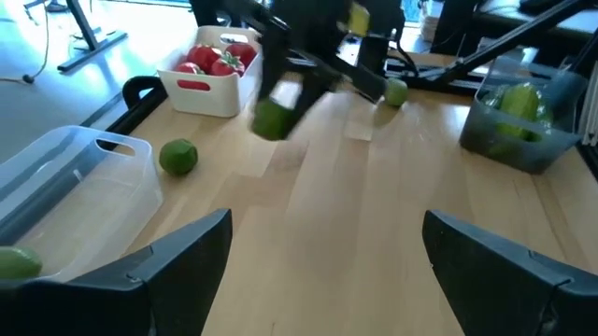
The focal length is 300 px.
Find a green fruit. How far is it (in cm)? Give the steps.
Pixel: (177, 160)
Edges: (165, 144), (191, 170)
Size in the image = sqrt((191 - 165)^2 + (170 - 144)^2) = 37 px
Actual size ≈ 4.9 cm
Distance from the camera = focal length * actual size / size in the image = 300 * 4.9 / 37 = 39.7 cm
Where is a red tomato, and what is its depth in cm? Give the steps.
Pixel: (239, 49)
Edges: (233, 44), (252, 60)
Size in the image = sqrt((252 - 233)^2 + (60 - 44)^2) = 25 px
Actual size ≈ 4.9 cm
Distance from the camera = focal length * actual size / size in the image = 300 * 4.9 / 25 = 58.8 cm
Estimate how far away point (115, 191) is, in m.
0.403
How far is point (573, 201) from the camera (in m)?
0.410
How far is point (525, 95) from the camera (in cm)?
45.7
